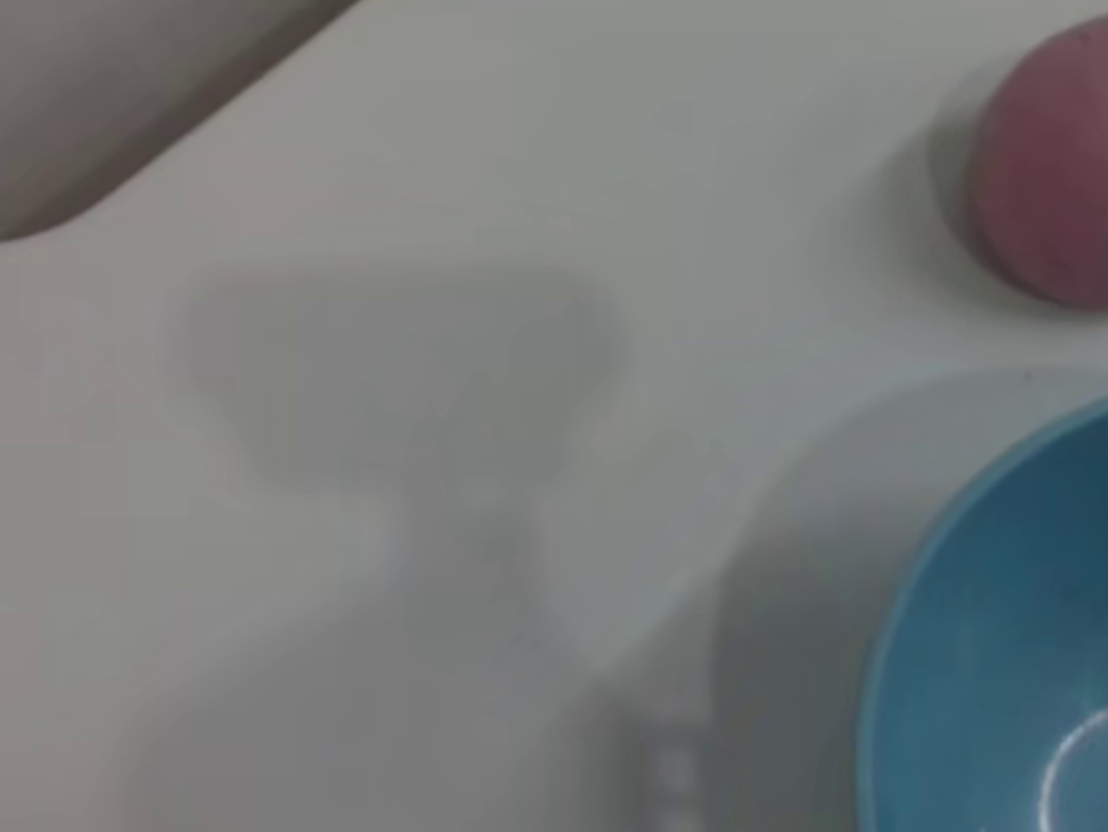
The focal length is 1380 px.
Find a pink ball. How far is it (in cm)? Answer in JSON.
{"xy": [1091, 155], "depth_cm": 29.1}
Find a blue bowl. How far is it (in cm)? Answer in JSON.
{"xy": [1029, 756], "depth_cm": 28.8}
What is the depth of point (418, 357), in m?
0.336
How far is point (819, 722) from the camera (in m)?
0.302
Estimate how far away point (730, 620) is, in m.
0.310
